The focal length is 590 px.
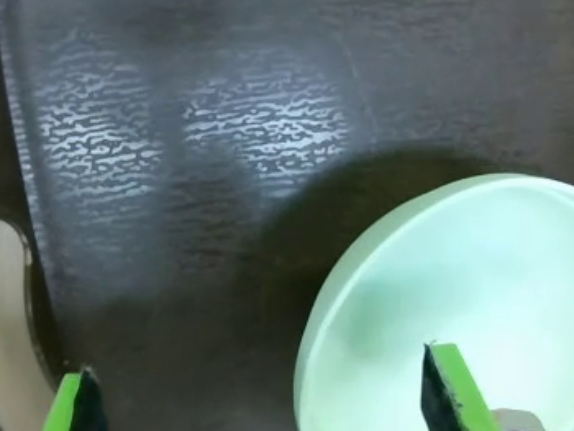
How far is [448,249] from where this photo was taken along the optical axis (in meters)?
0.17

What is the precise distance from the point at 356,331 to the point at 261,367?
0.156ft

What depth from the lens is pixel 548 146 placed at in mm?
220

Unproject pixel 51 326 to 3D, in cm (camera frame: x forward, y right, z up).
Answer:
(17.4, -7.2, -3.6)

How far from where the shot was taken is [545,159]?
0.22 metres

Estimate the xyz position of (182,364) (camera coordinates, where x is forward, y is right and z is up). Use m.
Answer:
(0.191, -0.034, -0.050)

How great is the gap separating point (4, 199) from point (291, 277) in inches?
3.70

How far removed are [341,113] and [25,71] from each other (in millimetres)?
99

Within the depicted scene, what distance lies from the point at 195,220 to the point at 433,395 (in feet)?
0.30

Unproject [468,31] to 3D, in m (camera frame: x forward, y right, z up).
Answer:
(0.199, 0.066, 0.064)

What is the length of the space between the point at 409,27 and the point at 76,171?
11.8 centimetres

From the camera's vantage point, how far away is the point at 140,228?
17.6cm

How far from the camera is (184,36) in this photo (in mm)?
167

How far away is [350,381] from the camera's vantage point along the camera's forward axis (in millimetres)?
169

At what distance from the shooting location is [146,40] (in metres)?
0.16

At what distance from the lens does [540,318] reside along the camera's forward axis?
18.0 cm

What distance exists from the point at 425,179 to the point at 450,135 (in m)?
0.02

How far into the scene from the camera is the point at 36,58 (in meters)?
0.15
